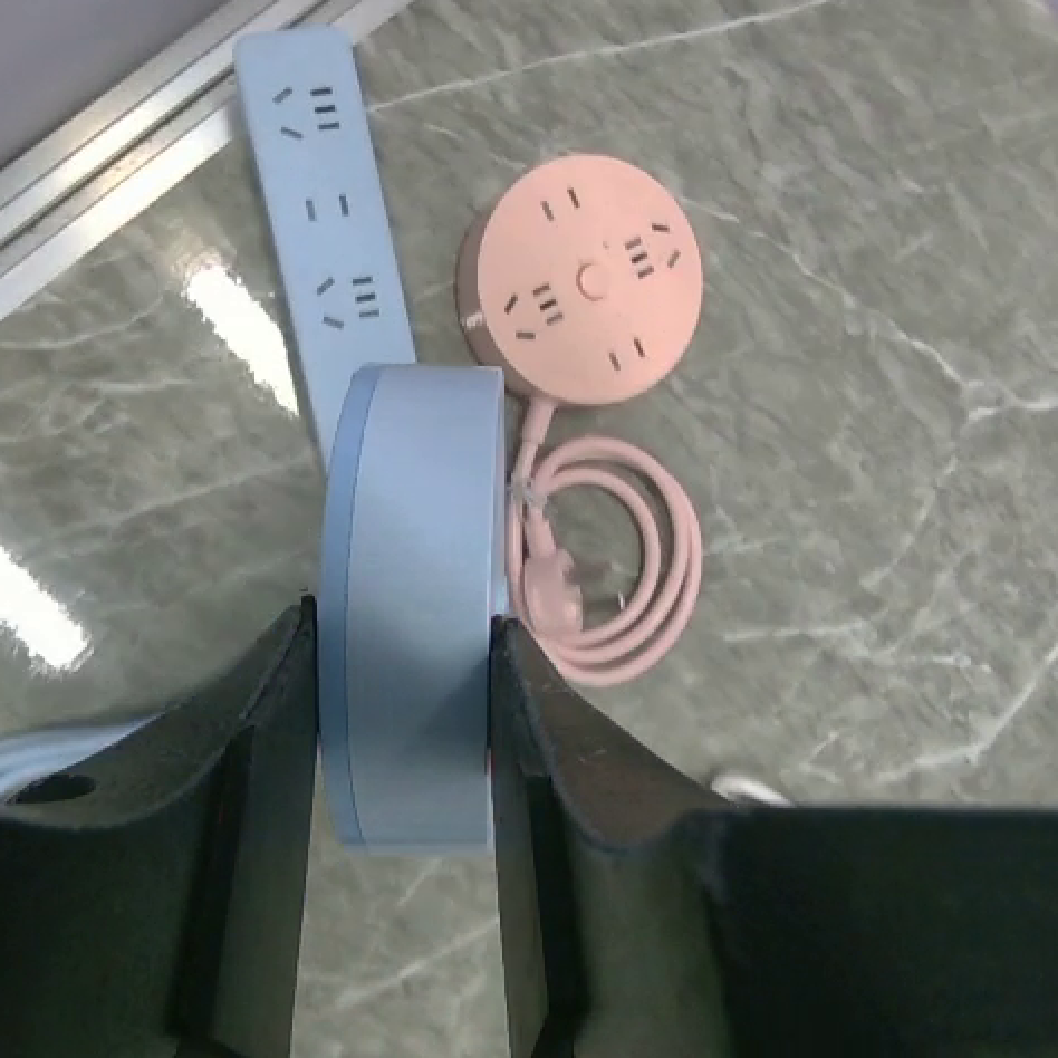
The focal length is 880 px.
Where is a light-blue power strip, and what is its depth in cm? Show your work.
Pixel: (300, 88)
Opposite edges: (278, 251), (390, 228)
Span in the image = sqrt((390 - 278)^2 + (251 - 228)^2) = 114 px
Actual span: about 4.3 cm
Distance from the camera = focal length * actual span / span in the image = 880 * 4.3 / 114 = 33.2 cm
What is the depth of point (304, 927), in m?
0.380
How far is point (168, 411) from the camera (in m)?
0.344
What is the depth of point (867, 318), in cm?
42.7
